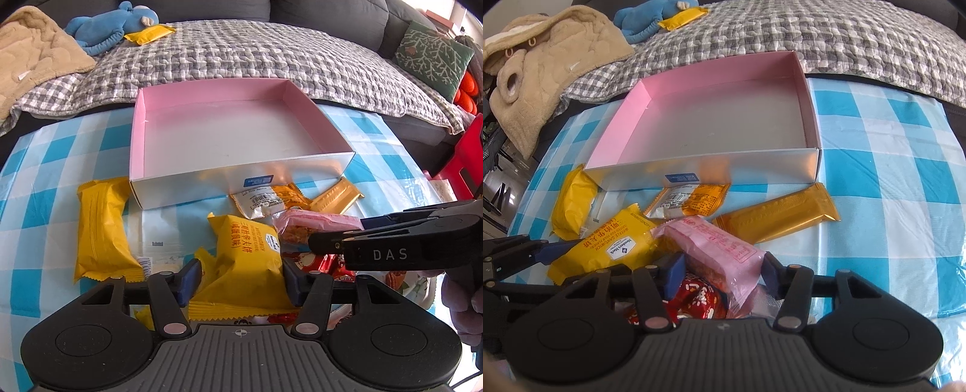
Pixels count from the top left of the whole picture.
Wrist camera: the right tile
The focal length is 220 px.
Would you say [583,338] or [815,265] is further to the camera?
[815,265]

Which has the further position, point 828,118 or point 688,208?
point 828,118

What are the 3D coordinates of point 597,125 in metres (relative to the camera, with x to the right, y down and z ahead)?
(-0.250, -0.159, 0.376)

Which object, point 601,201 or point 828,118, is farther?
point 601,201

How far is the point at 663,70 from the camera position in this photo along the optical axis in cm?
34.6

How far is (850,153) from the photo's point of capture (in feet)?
0.649

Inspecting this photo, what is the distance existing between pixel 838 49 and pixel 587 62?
0.575 m

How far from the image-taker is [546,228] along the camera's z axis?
276mm

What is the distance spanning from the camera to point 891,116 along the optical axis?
8.15 inches

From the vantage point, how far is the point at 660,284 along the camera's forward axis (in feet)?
0.304

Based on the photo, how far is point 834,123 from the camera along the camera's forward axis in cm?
22.2

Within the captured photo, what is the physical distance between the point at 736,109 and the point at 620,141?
0.167 metres

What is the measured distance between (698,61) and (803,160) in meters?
0.278

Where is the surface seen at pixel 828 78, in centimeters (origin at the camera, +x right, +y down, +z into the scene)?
(15.7, -18.8, 26.8)

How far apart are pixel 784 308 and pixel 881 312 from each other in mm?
33

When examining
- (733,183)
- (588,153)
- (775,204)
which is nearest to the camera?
(775,204)

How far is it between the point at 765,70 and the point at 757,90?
0.040m

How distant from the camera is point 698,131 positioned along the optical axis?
0.269m

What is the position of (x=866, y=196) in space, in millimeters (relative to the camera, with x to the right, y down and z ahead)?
(130, -7, 172)

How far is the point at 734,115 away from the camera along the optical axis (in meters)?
0.267

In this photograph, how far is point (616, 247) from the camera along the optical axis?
15.0cm

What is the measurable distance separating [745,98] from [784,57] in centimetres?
8.6

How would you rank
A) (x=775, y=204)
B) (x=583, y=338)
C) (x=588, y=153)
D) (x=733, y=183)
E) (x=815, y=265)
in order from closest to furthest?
(x=583, y=338) < (x=815, y=265) < (x=775, y=204) < (x=733, y=183) < (x=588, y=153)
